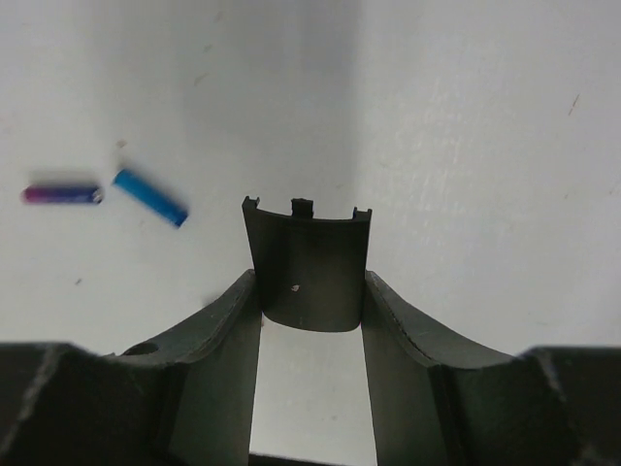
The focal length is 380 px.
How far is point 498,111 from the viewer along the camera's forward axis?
181 millimetres

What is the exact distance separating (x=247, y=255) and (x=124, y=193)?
0.261 feet

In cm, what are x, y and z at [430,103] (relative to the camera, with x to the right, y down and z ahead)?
(5.6, -6.4, 18.3)

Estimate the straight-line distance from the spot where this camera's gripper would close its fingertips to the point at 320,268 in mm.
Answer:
29

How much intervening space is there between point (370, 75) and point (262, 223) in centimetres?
10.6

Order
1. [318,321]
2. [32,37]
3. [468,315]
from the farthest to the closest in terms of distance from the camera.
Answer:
[468,315]
[32,37]
[318,321]

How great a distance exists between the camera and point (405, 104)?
0.184 m

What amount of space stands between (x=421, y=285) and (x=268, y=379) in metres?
0.130

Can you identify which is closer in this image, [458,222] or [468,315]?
[458,222]

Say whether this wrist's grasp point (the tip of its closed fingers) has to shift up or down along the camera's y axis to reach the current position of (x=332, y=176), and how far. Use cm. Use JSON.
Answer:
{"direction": "up", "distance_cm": 4.8}

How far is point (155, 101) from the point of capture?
19.4 centimetres

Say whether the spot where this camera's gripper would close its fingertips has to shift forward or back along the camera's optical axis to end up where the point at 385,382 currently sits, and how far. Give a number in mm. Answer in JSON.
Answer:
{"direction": "back", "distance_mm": 52}

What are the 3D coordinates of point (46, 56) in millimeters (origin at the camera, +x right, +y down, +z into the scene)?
(-136, -90, 189)

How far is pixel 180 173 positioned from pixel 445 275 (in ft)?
0.534

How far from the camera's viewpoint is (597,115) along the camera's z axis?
0.584ft

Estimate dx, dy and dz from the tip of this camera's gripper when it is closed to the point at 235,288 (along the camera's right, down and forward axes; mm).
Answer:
(-24, 0, -28)

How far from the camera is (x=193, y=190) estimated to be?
0.214 metres

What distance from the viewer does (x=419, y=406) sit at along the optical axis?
2.59 inches

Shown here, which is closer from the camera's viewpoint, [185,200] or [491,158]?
[491,158]

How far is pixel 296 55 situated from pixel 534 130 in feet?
0.397

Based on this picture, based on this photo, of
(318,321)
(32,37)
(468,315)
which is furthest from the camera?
(468,315)

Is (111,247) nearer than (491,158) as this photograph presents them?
No

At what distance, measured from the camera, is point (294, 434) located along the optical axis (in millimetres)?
298

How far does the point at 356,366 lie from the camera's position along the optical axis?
261 mm

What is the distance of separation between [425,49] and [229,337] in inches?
6.09

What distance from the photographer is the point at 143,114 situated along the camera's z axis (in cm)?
19.7

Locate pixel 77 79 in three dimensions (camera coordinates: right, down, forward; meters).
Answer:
(-0.122, -0.080, 0.192)
